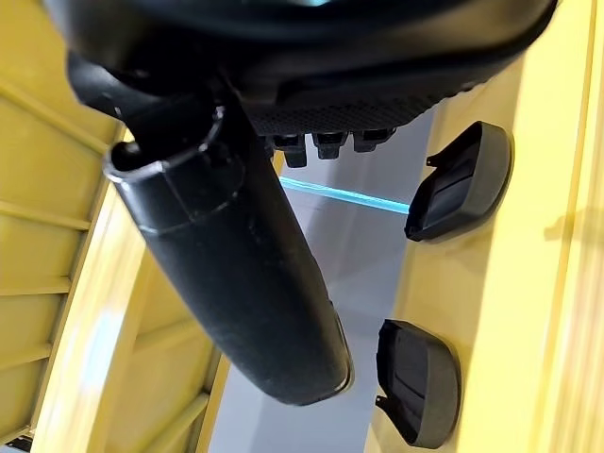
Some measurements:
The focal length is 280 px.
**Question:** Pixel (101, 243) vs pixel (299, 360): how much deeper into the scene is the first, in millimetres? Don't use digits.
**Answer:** one hundred ninety millimetres

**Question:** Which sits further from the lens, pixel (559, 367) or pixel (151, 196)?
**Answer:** pixel (559, 367)

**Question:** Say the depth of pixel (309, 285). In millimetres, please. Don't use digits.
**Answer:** sixty-nine millimetres

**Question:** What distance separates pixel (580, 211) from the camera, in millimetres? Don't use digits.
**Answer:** two hundred thirty-nine millimetres

